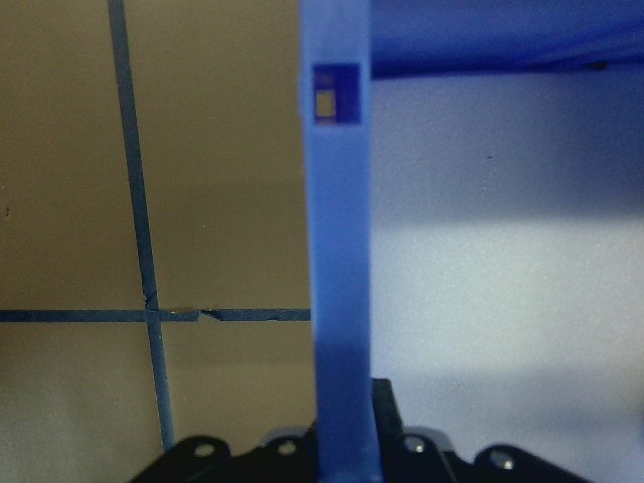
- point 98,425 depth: 0.39 meters
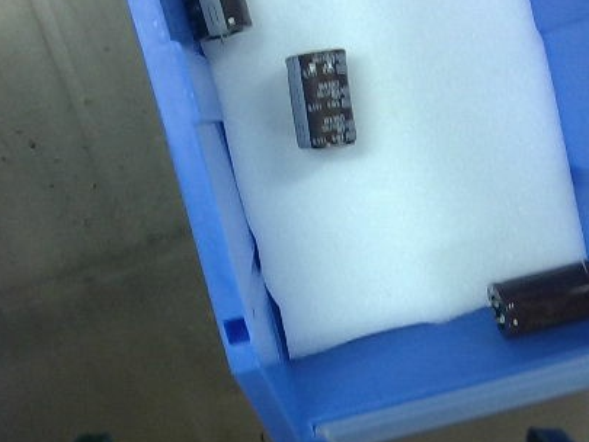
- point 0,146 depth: 0.38 meters
